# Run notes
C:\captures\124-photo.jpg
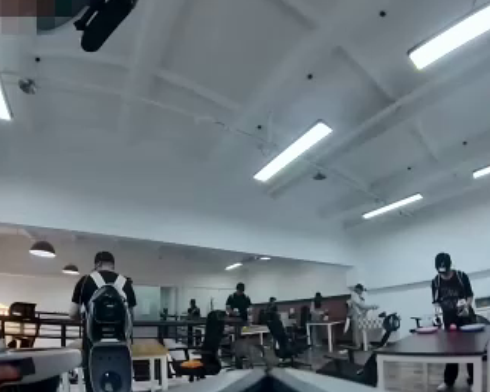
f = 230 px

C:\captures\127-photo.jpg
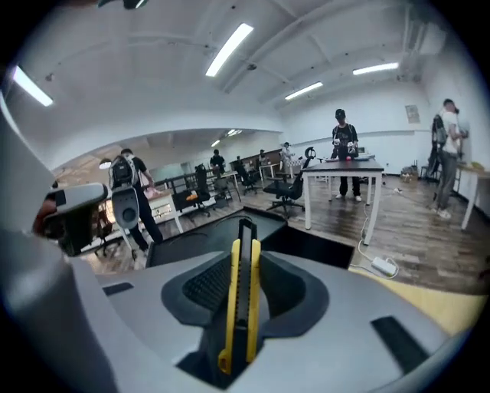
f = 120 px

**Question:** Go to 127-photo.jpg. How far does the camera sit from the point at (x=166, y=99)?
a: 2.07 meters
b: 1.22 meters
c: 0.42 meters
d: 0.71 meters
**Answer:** a

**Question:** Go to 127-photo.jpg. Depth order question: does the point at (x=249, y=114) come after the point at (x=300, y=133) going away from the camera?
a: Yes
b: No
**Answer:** b

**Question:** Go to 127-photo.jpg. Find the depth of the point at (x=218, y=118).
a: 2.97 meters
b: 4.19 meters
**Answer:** a

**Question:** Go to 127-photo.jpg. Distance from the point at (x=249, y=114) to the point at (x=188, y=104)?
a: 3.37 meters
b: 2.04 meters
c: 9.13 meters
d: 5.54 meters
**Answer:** b

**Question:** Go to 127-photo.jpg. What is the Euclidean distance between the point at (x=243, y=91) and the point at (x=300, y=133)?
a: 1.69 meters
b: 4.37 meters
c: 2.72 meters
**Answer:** c

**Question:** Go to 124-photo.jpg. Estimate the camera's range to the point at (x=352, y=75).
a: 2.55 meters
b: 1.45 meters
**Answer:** a

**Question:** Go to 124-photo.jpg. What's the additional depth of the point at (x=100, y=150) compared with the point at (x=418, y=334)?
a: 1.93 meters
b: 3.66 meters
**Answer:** a

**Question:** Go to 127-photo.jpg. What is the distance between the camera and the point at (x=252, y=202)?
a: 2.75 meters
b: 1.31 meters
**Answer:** a

